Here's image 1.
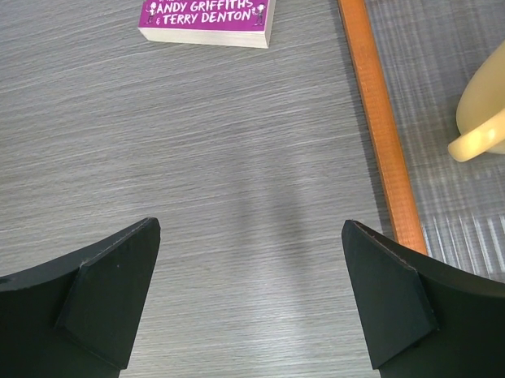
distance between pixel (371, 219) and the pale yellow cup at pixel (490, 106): 0.120 m.
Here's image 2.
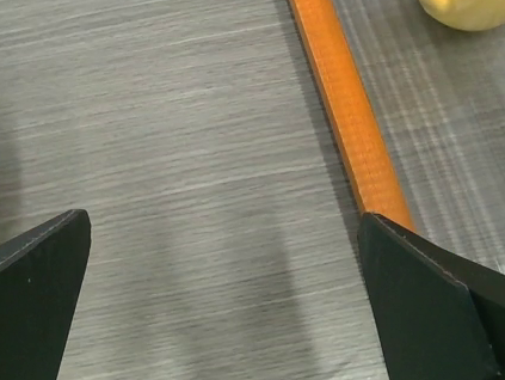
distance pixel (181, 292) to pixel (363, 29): 0.175 m.
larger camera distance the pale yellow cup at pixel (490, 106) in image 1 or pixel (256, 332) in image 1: Pixel (256, 332) in image 1.
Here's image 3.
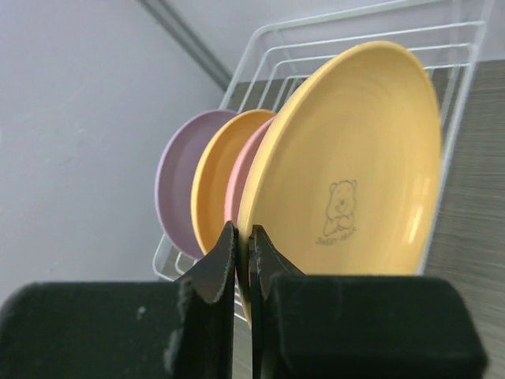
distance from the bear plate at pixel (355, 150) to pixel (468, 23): 0.299 m.
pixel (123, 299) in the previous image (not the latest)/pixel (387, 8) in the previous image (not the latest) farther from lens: Pixel (387, 8) in the previous image (not the latest).
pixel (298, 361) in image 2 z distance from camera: 0.218 m.
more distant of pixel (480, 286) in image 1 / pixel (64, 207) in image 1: Pixel (64, 207) in image 1.
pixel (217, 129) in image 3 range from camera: 0.399 m.
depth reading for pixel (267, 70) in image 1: 0.303 m.
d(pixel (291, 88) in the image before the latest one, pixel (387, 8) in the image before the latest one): 0.076 m.
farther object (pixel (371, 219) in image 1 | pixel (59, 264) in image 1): Pixel (371, 219) in image 1.
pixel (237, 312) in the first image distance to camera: 0.286 m.
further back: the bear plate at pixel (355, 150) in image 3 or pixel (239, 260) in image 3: The bear plate at pixel (355, 150) in image 3.
